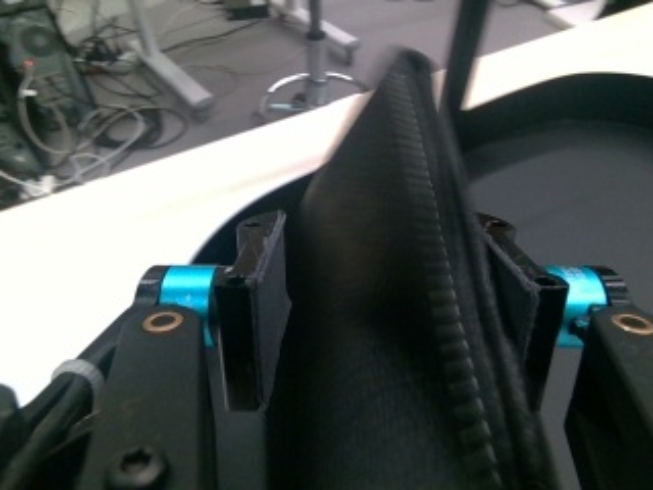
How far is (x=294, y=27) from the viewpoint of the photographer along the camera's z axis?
68.87 inches

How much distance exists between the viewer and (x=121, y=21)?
5.584 feet

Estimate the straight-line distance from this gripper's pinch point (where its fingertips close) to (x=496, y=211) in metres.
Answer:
0.122

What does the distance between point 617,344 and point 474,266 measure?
1.11 inches

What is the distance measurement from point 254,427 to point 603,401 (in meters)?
0.102

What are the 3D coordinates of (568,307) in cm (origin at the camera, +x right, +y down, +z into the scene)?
(4.5, 1.2, 8.2)

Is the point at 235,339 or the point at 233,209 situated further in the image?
the point at 233,209

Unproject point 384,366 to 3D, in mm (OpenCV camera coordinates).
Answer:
(11, 23, 82)

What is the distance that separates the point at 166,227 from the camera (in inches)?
8.28

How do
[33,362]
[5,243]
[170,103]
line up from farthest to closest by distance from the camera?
[170,103], [5,243], [33,362]

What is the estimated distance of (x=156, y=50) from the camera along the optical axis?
1.487m

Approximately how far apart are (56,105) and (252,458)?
1.428 m

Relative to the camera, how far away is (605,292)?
0.086 m

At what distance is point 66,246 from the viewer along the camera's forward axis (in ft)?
0.672

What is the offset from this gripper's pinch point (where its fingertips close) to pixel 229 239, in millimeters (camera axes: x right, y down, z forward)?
(-48, -9, 55)

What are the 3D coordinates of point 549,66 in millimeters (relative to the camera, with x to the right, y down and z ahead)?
(161, -129, 315)

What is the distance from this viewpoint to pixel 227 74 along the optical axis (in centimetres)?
153.2

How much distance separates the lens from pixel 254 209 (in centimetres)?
17.2

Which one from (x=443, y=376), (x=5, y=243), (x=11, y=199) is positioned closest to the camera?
(x=443, y=376)

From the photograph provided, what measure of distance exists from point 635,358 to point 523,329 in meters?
0.020

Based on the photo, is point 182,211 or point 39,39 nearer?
point 182,211

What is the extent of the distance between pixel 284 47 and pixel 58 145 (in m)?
0.850

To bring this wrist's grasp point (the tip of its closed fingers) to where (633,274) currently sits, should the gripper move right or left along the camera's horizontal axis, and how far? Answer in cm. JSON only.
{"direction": "right", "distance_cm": 12.0}

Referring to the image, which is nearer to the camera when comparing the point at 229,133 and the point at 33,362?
the point at 33,362

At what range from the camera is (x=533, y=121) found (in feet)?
0.777

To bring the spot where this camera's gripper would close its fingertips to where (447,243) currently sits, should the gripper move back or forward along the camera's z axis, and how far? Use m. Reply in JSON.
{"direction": "back", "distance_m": 0.027}

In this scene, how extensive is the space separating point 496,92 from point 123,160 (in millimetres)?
1167
